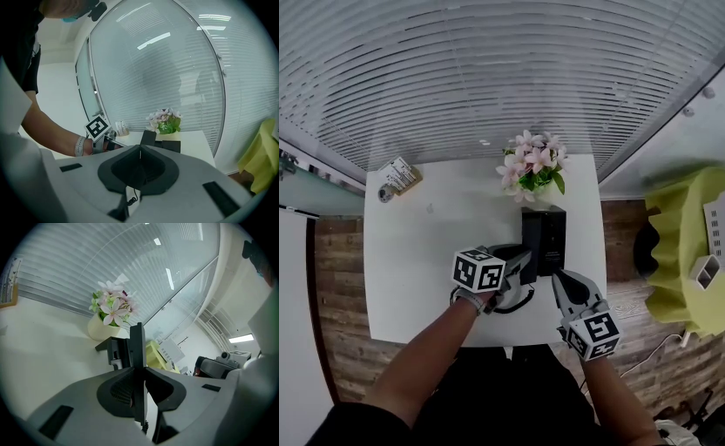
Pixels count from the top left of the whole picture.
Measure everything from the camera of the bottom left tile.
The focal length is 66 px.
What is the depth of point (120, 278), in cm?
23.8
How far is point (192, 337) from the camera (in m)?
2.752
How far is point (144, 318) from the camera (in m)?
0.558
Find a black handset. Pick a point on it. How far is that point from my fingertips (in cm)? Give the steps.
Where the fingertips would meet: pixel (143, 365), depth ≈ 11.0 cm
Black handset: pixel (138, 353), depth ≈ 10.2 cm
Ahead = object depth − fingertip depth = 10.2 − 11.0 = -0.8 cm
Right of the fingertips ≈ -0.8 cm
Down from the fingertips ≈ -2.4 cm
Total distance = √(ahead² + right² + down²) = √((-0.8)² + (-0.8)² + (-2.4)²) = 2.7 cm
